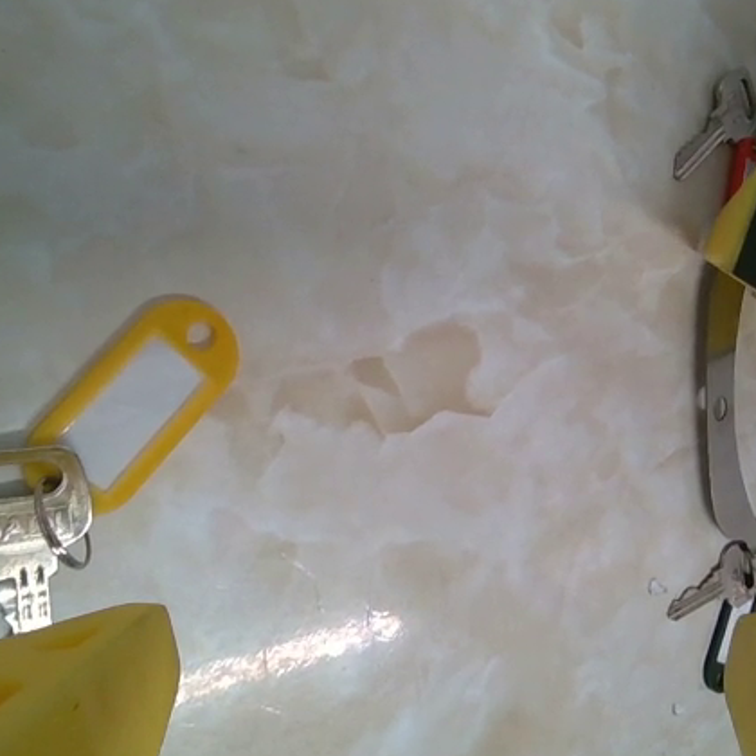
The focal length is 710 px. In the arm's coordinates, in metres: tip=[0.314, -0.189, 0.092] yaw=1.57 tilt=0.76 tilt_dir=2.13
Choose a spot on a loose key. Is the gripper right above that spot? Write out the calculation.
Loose key: pixel (6, 508)
Where the gripper would land: (225, 518)
Error right in the image ≈ -0.042 m
Error up in the image ≈ 0.009 m
Image right, in the arm's axes = (cos(yaw), sin(yaw)) = (cos(1.57), sin(1.57)) = (0.001, 1.000)
Image up, in the arm's axes = (-sin(yaw), cos(yaw)) = (-1.000, 0.001)
Move = error right × image right + error up × image up = -0.042 × (0.001, 1.000) + 0.009 × (-1.000, 0.001) = (-0.009, -0.042) m
Goal = tip + move = (0.314, -0.189) + (-0.009, -0.042) = (0.305, -0.231) m
Length of the move = √((-0.009)² + (-0.042)²) = 0.043 m
Lined up (within 0.02 m)? 0.043 ≥ 0.02, so no
